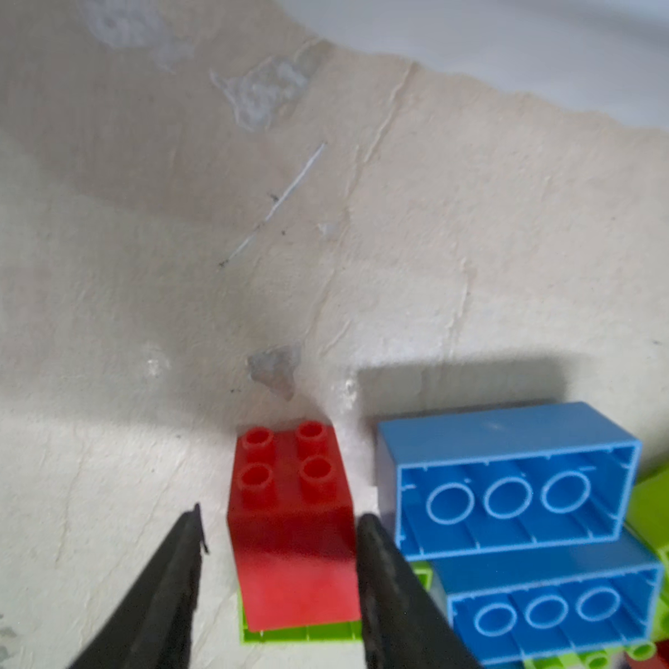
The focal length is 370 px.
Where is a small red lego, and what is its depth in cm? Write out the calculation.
Pixel: (291, 503)
Opposite edges: (230, 532), (353, 518)
Apparent span = √((353 − 230)² + (532 − 518)²) = 124 px
Real span ≈ 3.0 cm
Depth = focal length × real span / apparent span = 370 × 3.0 / 124 = 9.0 cm
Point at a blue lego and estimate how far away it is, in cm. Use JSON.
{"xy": [507, 479], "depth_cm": 10.0}
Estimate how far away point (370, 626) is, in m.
0.083
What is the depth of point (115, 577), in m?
0.138
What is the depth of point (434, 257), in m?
0.104
